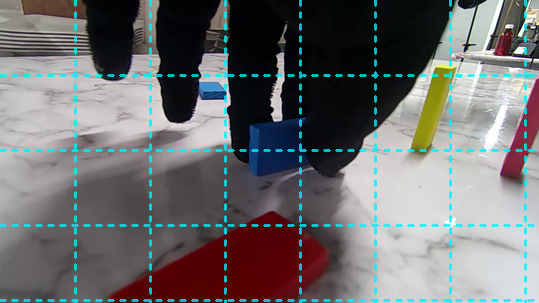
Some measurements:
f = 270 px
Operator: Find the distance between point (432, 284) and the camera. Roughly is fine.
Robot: ~7 cm.
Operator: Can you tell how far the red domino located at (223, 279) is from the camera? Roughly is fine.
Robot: ~5 cm.
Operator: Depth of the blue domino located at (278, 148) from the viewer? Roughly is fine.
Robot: ~11 cm.
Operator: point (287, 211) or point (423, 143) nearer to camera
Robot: Point (287, 211).
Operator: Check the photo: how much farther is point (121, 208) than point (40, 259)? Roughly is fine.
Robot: ~2 cm.
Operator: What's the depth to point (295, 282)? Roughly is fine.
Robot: ~6 cm.
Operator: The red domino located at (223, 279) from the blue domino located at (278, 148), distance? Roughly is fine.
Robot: ~6 cm.
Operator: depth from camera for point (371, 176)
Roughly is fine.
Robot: ~11 cm.
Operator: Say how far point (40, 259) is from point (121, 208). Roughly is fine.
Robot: ~2 cm.
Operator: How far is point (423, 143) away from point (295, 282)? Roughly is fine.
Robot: ~12 cm.
